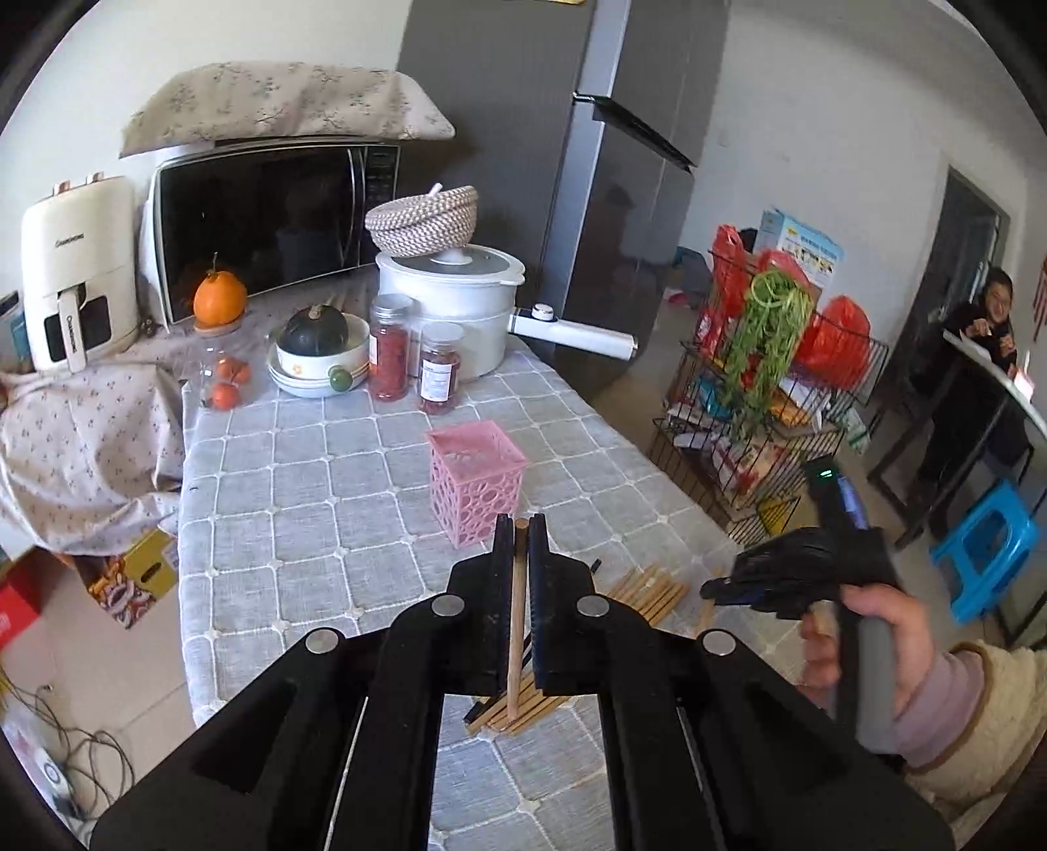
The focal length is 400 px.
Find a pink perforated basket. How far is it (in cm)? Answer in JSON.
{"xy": [492, 476], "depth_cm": 35.2}
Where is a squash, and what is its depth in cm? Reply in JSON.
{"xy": [318, 332], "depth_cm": 51.7}
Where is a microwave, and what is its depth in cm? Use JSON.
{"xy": [274, 211], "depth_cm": 48.4}
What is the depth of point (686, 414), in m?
0.764
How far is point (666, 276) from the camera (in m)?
1.356
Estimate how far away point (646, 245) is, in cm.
102.2
